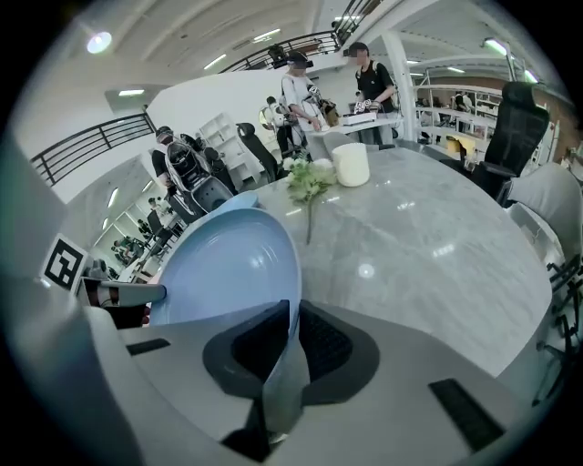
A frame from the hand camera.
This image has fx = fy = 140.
Prompt: Ranking the plate at column 227, row 268 and the point at column 320, row 214 by distance from the camera, which comes out farther?
Response: The point at column 320, row 214

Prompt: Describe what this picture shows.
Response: A gripper holds a blue plate by its edge over a grey table with a flower and a white cylindrical container, while people stand in a large indoor workspace behind.

Prompt: What distance is the point at column 227, row 154 from the camera at? Roughly is fine.
Response: Around 303 cm

Prompt: how far away is the cream cup at column 352, row 165 from the camera in this shot
Roughly is fine.
Response: Around 29 cm

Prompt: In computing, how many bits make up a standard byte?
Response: Eight bits

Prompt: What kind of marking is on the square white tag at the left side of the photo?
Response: It has a black-and-white blocky marker pattern.

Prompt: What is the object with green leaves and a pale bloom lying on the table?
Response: A flower with a stem

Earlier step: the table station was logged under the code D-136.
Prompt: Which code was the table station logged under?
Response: D-136

Prompt: Are the camera and the point at column 254, row 204 separated by more than 29 cm?
Response: Yes

